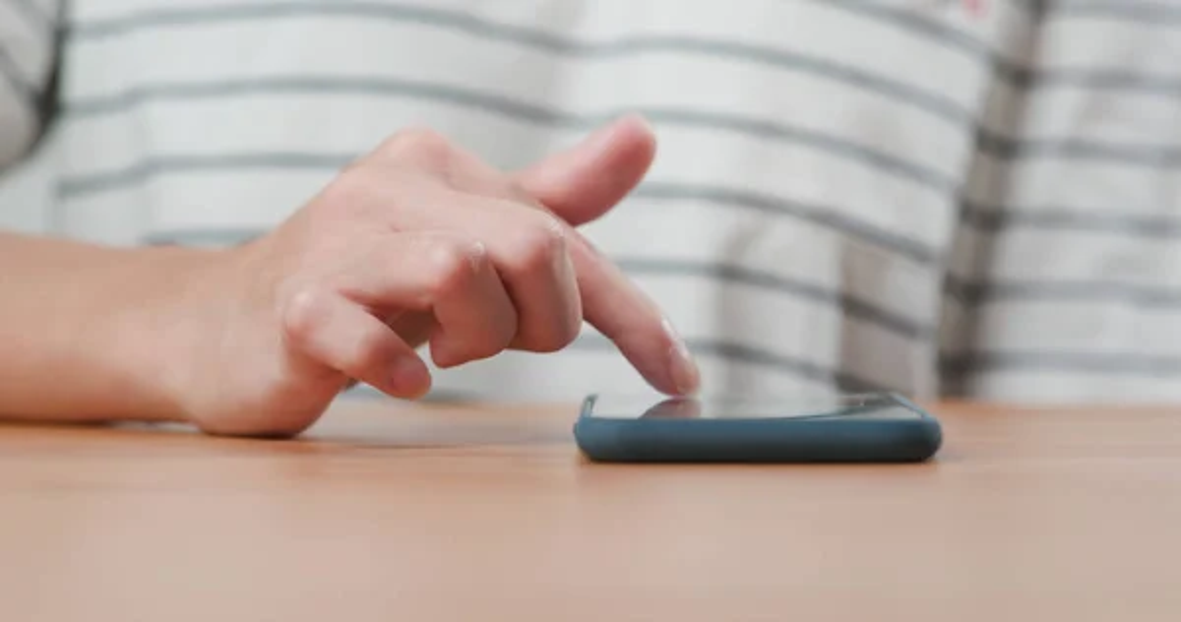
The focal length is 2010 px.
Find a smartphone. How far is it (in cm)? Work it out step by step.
Pixel: (756, 428)
Edge pixels: (575, 428), (941, 432)
Size in pixels = √((941 - 575)² + (432 - 428)²) = 366 px
Physical size ≈ 7.7 cm
Distance = focal length · physical size / size in pixels = 2010 · 7.7 / 366 = 42.3 cm
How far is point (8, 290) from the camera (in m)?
0.603
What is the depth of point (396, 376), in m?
0.476
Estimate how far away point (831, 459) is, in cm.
42.3
